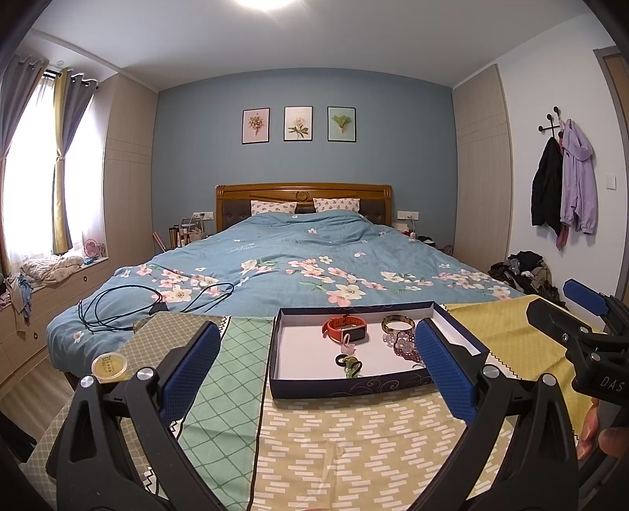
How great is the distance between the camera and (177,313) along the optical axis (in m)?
0.42

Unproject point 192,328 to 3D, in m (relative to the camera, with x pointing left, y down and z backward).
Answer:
(0.222, 0.134, -0.376)

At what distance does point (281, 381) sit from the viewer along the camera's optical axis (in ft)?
0.78

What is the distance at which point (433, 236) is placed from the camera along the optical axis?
2.56 meters

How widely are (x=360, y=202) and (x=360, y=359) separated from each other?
211.5cm

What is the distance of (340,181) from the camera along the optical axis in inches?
94.80

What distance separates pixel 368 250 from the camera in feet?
4.53

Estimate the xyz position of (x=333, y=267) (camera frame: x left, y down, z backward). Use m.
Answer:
(-0.068, 0.057, -1.010)

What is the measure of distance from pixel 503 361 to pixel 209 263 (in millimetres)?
1174

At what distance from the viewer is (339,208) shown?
2204 mm

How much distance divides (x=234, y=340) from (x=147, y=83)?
315.5cm

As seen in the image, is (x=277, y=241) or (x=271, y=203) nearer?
(x=277, y=241)

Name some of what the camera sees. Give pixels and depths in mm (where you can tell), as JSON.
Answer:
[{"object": "small round yellow tin", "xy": [109, 366]}, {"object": "large bed", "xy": [298, 256], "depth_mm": 1044}]

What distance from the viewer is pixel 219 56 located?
1.66m

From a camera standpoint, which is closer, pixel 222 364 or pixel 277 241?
pixel 222 364

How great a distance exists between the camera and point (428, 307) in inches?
17.10

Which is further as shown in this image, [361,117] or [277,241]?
[361,117]

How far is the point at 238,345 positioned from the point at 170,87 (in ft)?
10.74
